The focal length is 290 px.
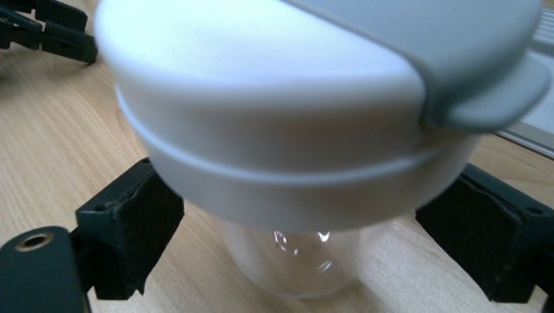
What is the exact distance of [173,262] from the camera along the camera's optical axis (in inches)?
5.47

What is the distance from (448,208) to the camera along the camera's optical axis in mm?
78

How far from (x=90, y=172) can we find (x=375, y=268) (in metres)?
0.175

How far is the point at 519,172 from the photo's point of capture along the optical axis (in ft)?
0.512

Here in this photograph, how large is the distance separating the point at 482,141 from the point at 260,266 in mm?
151

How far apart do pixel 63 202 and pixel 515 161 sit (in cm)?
26.3

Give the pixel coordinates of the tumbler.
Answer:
(275, 118)

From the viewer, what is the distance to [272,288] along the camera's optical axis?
0.128m

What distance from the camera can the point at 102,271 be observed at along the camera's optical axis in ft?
0.212

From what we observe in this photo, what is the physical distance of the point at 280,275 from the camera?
0.431 ft

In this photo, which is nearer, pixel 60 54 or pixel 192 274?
pixel 192 274

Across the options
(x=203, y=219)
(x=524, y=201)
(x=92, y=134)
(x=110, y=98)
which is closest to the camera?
(x=524, y=201)

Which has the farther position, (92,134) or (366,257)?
(92,134)

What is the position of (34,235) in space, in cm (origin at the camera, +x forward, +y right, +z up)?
(6.0, -5.2, -1.7)

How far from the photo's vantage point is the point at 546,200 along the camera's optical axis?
0.145 meters

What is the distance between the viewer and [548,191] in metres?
0.148

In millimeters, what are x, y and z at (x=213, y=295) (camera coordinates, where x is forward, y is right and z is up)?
(128, -28, -63)
